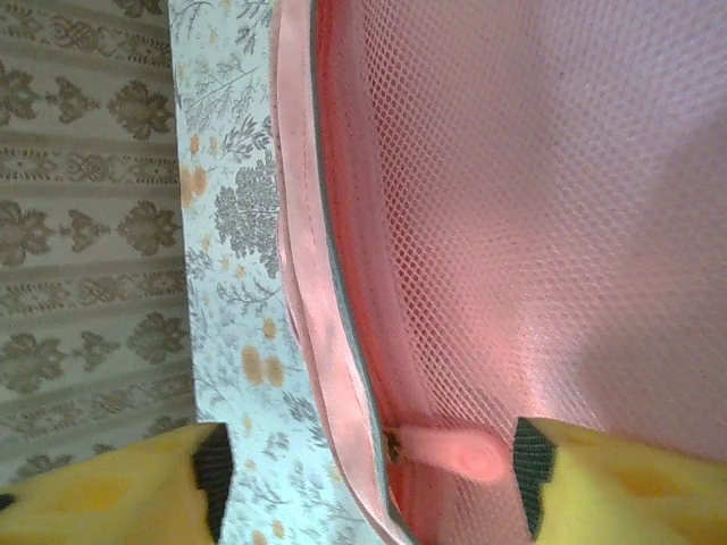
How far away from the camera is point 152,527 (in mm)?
63

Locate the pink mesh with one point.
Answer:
(545, 226)

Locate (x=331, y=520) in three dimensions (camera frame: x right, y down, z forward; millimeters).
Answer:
(-30, 206, 366)

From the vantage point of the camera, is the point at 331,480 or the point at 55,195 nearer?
the point at 331,480

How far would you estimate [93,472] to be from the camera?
0.232 ft

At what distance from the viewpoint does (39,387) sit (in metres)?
0.49

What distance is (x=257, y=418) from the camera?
0.44 m

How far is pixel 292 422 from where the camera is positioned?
392 millimetres

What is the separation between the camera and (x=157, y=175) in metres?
0.55

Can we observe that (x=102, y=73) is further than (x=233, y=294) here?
Yes

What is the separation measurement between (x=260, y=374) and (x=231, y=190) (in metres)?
0.18

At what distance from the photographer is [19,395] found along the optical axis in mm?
475

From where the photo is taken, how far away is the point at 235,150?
1.346 feet

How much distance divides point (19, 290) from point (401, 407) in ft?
1.66

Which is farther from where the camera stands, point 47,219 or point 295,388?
point 47,219

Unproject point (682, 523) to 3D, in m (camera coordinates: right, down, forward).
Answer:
(0.041, 0.033, 0.057)

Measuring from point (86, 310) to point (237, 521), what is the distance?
299mm

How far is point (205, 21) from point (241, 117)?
0.386 feet
